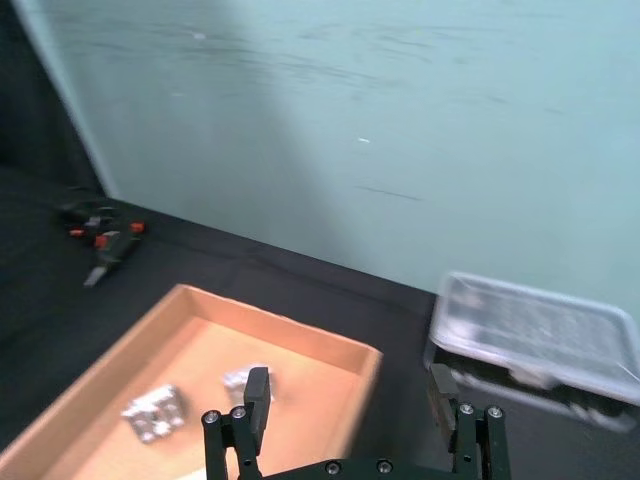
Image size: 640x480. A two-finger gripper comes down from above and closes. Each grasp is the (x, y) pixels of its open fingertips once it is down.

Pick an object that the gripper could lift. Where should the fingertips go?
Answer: [[151, 388], [155, 435]]

